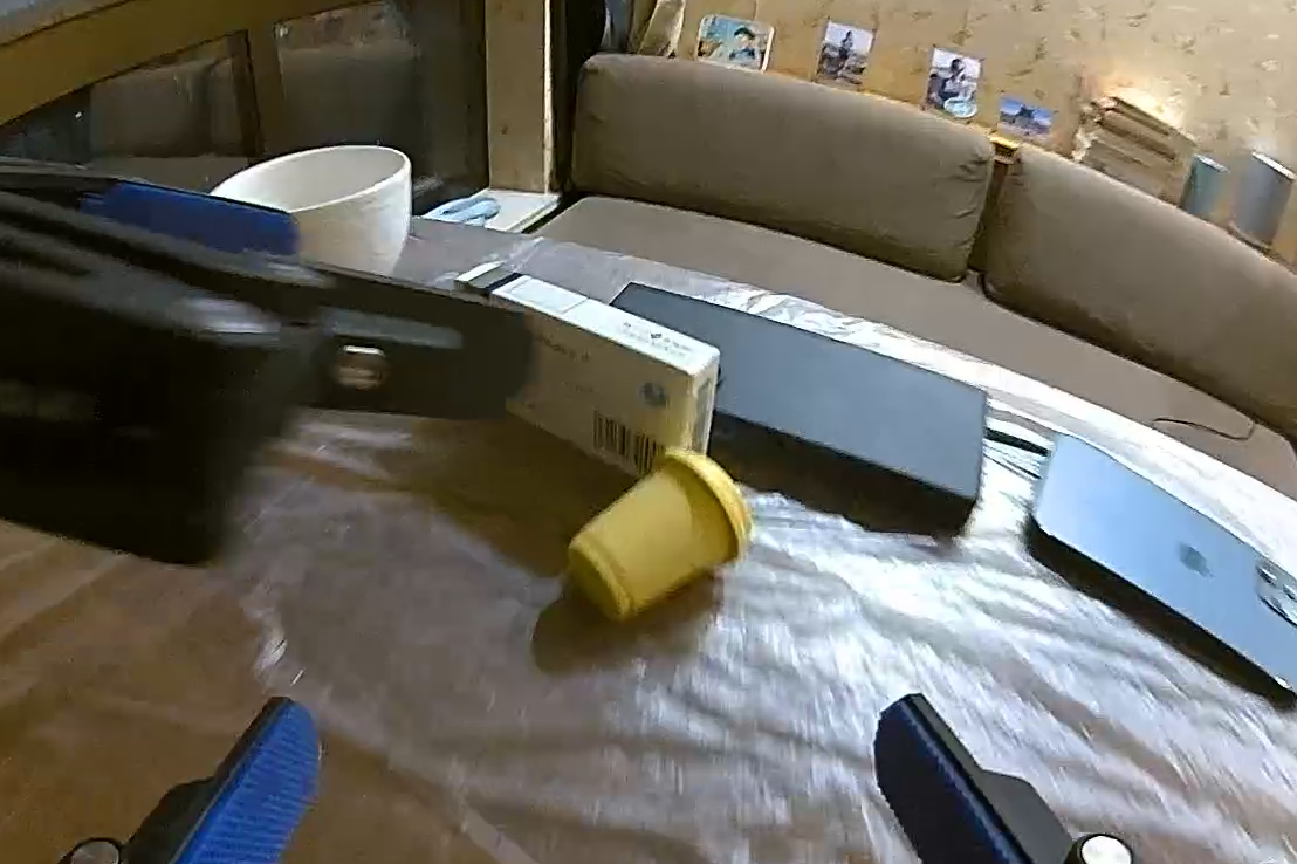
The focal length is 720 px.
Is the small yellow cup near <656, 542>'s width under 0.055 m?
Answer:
Yes
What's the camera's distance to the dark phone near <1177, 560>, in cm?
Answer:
21.0 cm from the camera.
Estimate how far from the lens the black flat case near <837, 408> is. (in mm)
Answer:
247 mm.
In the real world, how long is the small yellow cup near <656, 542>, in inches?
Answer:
Approximately 2.0 in.
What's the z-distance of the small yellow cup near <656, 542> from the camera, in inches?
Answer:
Depth: 7.5 in.
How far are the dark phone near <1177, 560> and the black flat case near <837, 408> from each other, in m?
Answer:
It comes to 0.149 m.
